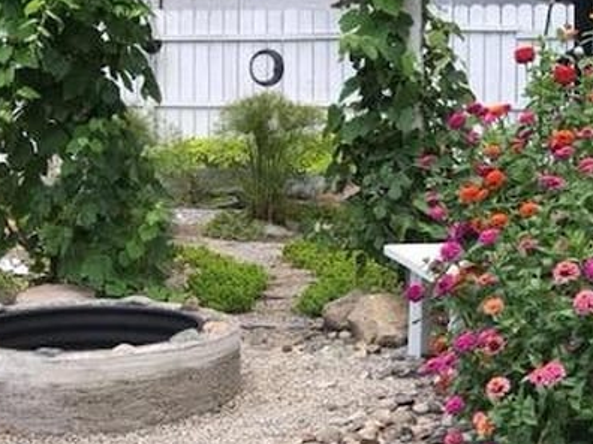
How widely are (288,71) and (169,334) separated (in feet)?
23.1

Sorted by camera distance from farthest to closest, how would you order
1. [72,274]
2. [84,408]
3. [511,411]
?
[72,274] → [84,408] → [511,411]

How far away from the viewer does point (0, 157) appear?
19.8 ft

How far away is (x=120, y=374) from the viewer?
4.12m

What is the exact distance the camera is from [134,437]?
4115 millimetres

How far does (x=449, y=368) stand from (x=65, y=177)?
2820mm

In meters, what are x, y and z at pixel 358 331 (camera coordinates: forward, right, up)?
(5.55, 0.28, -0.49)

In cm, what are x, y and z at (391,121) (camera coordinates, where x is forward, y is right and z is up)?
(588, 45, 48)

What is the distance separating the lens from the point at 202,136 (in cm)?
1179

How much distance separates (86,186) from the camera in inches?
229

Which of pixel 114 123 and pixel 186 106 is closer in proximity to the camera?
pixel 114 123

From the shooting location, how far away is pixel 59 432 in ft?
13.4

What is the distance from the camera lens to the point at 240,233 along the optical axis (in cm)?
901

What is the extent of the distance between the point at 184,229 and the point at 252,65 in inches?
117

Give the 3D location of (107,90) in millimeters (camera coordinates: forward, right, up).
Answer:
(5923, -906, 631)

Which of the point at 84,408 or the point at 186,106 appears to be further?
the point at 186,106

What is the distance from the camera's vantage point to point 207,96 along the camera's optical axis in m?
11.9

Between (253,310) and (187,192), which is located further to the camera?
(187,192)

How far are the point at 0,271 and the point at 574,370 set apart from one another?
4.36 metres

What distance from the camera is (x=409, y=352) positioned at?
17.0 feet

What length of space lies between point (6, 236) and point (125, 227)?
0.68m

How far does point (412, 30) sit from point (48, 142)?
1825 mm

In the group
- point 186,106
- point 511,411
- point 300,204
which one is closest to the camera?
point 511,411
